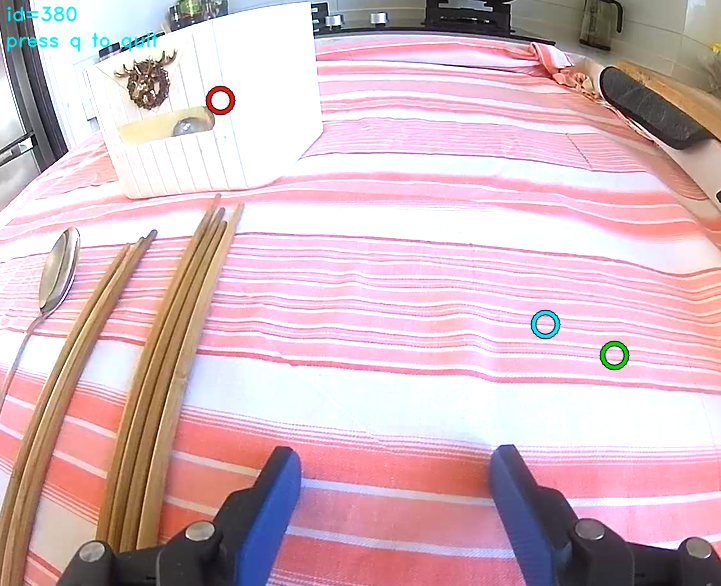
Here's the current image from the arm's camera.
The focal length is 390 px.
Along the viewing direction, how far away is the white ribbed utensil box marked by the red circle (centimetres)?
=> 21.5 cm
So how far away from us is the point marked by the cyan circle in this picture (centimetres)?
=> 15.1 cm
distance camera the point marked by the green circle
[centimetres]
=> 13.4 cm
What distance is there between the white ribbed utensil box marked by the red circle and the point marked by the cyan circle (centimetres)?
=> 22.2 cm
